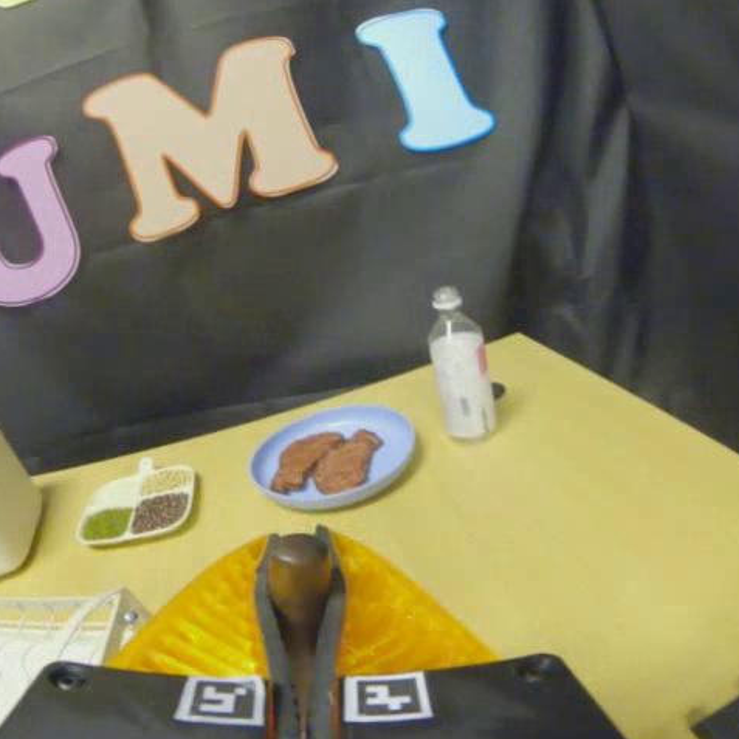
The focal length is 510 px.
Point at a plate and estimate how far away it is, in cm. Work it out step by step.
Position in the image: (343, 419)
Opposite edges: (253, 480), (414, 436)
Span in the image = √((414 − 253)² + (480 − 436)²) = 167 px
Physical span ≈ 20.3 cm
Depth = focal length × physical span ÷ span in the image = 510 × 20.3 ÷ 167 = 62.0 cm
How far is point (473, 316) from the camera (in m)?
0.872
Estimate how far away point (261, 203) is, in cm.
80.9
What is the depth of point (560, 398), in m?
0.591
